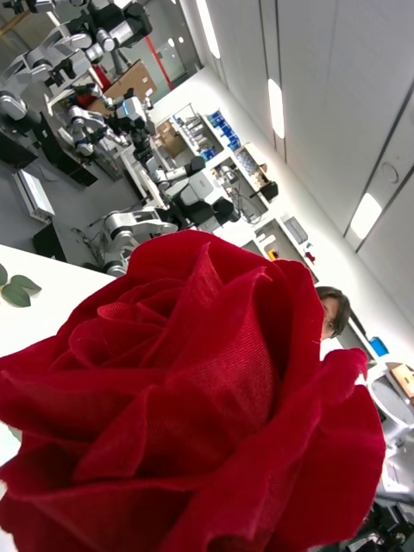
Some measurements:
<question>Given point (323,45) and point (87,292), return the one closer to the camera.
A: point (87,292)
B: point (323,45)</question>
<answer>A</answer>
